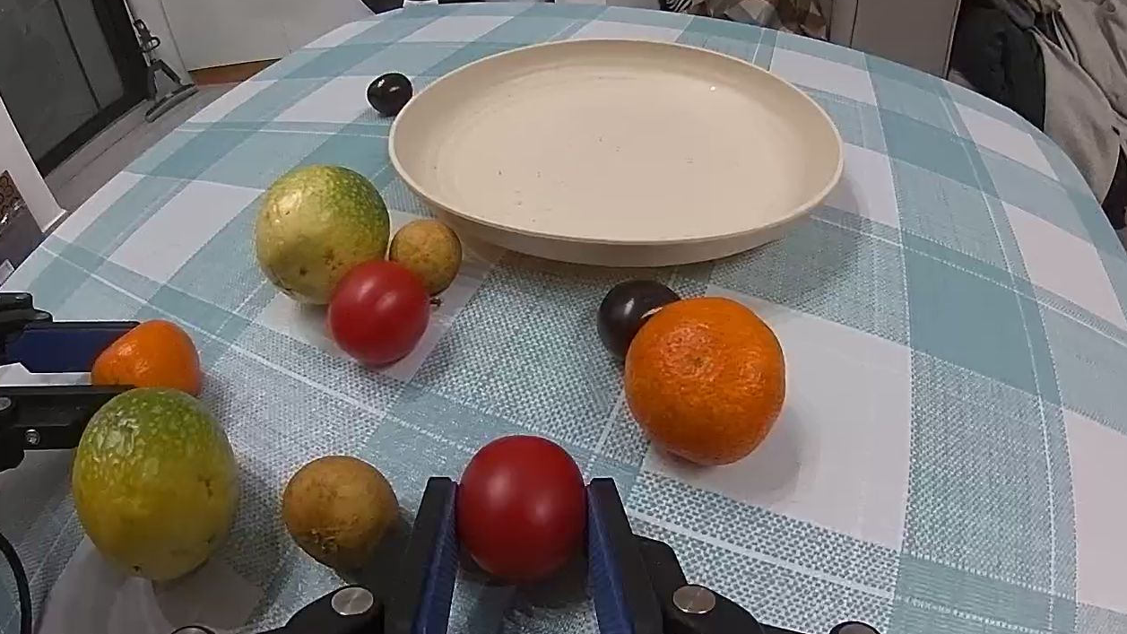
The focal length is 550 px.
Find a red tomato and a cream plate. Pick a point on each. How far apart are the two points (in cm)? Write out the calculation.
Red tomato: pixel (521, 525), depth ≈ 10.4 cm
Cream plate: pixel (619, 247), depth ≈ 16.2 cm
Offset in the image plane ≈ 7.3 cm
Depth offset = 16.2 - 10.4 = 5.8 cm
Total distance = √(offset in the image plane² + depth offset²) = √(7.3² + 5.8²) = 9.3 cm
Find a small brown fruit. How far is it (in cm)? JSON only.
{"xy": [339, 511], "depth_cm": 11.4}
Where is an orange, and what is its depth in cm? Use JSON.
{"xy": [158, 354], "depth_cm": 15.1}
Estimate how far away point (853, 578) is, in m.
0.111
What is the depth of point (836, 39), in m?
0.777
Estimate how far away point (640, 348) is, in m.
0.129
